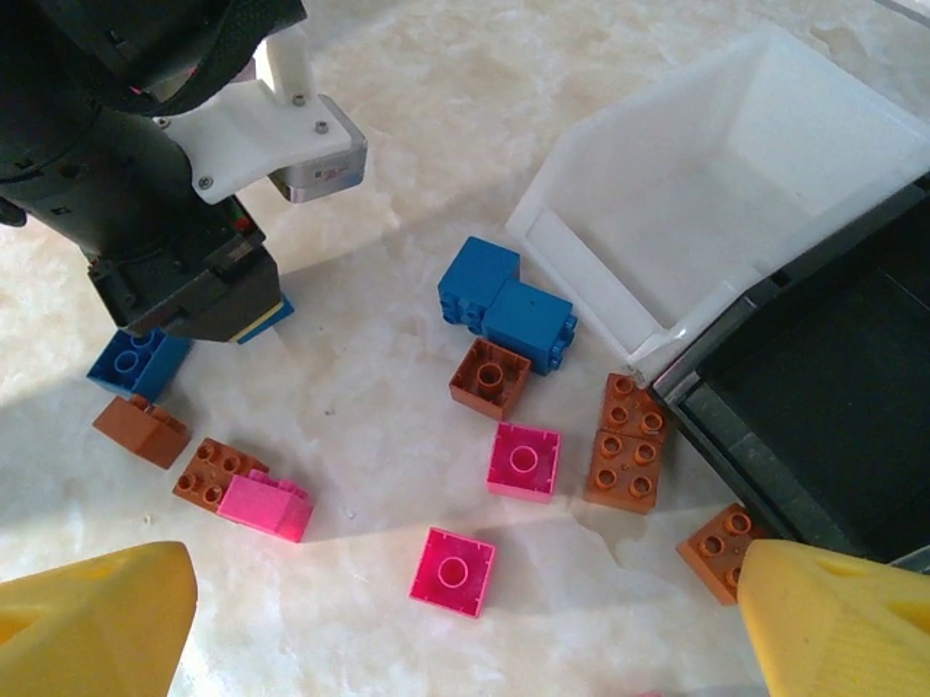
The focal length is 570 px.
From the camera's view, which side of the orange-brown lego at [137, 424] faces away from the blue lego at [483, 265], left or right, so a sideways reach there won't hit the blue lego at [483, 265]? Left.
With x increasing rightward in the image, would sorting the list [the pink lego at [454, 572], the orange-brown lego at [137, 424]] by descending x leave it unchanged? Yes.
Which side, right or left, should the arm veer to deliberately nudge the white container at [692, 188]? Right.
